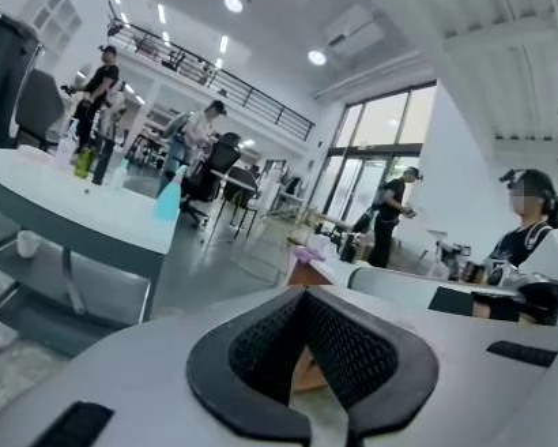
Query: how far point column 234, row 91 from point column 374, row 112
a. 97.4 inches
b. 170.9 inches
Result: b. 170.9 inches
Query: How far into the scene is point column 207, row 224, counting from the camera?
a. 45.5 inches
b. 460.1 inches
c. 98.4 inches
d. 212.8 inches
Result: c. 98.4 inches
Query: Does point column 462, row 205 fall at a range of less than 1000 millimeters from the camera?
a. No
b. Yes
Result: a. No
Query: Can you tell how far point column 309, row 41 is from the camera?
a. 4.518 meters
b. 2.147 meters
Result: a. 4.518 meters
